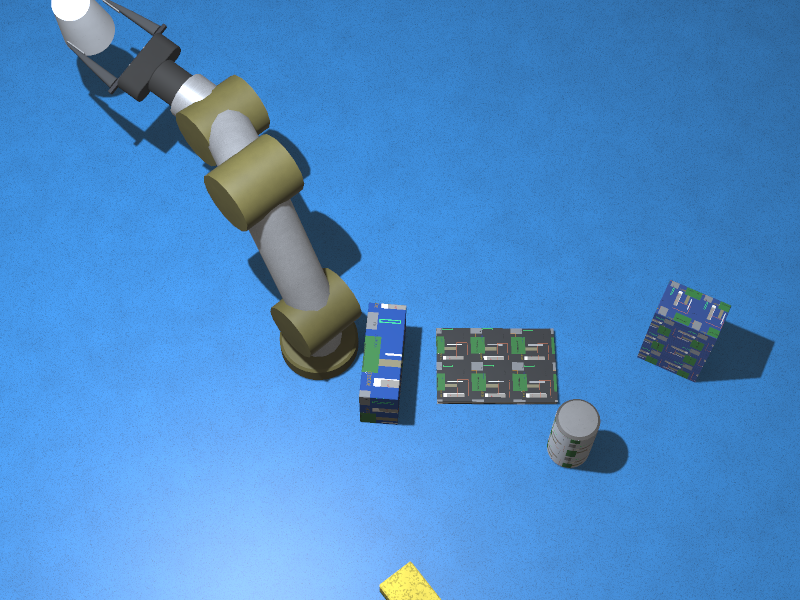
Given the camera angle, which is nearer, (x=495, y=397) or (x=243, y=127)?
(x=243, y=127)

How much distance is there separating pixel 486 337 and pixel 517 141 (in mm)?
398

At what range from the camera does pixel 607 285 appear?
2.087 m

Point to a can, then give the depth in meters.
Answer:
(573, 433), 1.832 meters

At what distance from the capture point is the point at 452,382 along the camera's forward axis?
1.991 meters

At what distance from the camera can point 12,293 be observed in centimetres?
207.2

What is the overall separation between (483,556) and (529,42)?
3.219 feet

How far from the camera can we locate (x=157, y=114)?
2244mm

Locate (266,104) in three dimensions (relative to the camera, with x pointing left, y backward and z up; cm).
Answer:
(24.0, -225.6, 35.2)

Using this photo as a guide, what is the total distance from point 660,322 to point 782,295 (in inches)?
11.85

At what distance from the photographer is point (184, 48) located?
231.5 centimetres

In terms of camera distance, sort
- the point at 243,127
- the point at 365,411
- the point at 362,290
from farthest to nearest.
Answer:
the point at 362,290 → the point at 365,411 → the point at 243,127

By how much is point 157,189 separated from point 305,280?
46.1 centimetres

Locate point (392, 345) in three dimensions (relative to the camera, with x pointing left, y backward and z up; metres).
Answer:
(0.011, -1.921, -0.070)

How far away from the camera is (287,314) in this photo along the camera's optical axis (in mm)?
1872

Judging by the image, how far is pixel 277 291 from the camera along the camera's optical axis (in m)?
2.077

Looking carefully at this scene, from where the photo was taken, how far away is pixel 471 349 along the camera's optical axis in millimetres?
2019
